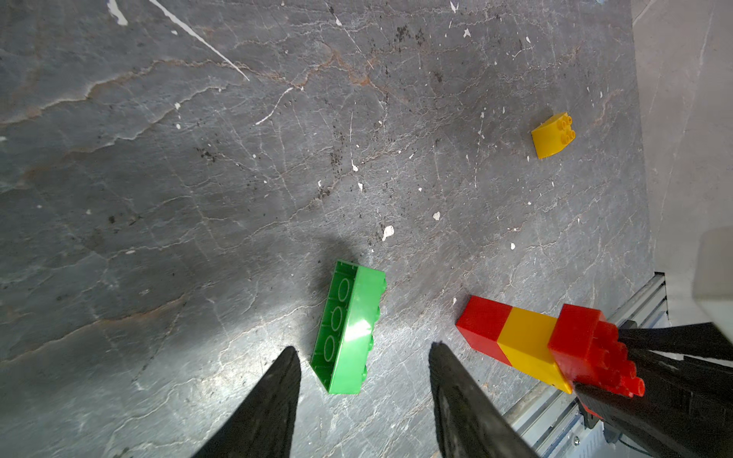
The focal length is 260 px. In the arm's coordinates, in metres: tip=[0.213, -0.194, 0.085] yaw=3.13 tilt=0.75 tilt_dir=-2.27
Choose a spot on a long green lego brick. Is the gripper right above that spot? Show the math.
Long green lego brick: at (344, 342)
Where the gripper would land: (306, 316)
Gap right in the picture: about 0.011 m
Gap up in the picture: about -0.007 m
Picture right, in the arm's axes = (cos(yaw), sin(yaw)) = (cos(3.13), sin(3.13)) = (-1.000, 0.012)
Picture up, in the arm's axes = (-sin(yaw), cos(yaw)) = (-0.012, -1.000)
Move = gap right * picture right + gap up * picture up = 0.011 * (-1.000, 0.012) + (-0.007) * (-0.012, -1.000) = (-0.011, 0.007) m
New position = tip + move = (0.213, -0.194) + (-0.011, 0.007) = (0.202, -0.187) m
Distance to move = sqrt((-0.011)^2 + 0.007^2) = 0.013 m
Lined up (within 0.02 m)? 0.013 < 0.02, so yes
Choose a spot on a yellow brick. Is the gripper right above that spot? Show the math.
Yellow brick: at (525, 334)
Where the gripper would land: (306, 316)
Gap right in the picture: about 0.138 m
Gap up in the picture: about -0.018 m
Picture right, in the arm's axes = (cos(yaw), sin(yaw)) = (cos(3.13), sin(3.13)) = (-1.000, 0.012)
Picture up, in the arm's axes = (-sin(yaw), cos(yaw)) = (-0.012, -1.000)
Move = gap right * picture right + gap up * picture up = 0.138 * (-1.000, 0.012) + (-0.018) * (-0.012, -1.000) = (-0.138, 0.020) m
New position = tip + move = (0.213, -0.194) + (-0.138, 0.020) = (0.075, -0.174) m
Distance to move = sqrt((-0.138)^2 + 0.020^2) = 0.139 m
Lined up (within 0.02 m)? 0.139 >= 0.02, so no
